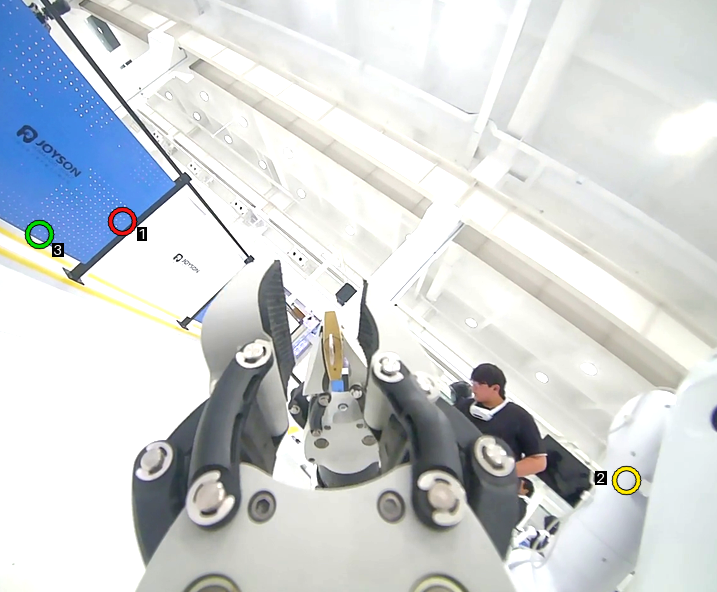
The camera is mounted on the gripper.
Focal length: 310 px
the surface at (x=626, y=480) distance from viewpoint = 0.38 m.
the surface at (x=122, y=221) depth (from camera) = 2.02 m.
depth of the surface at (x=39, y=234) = 1.64 m.
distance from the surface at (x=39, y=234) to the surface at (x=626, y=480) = 2.70 m.
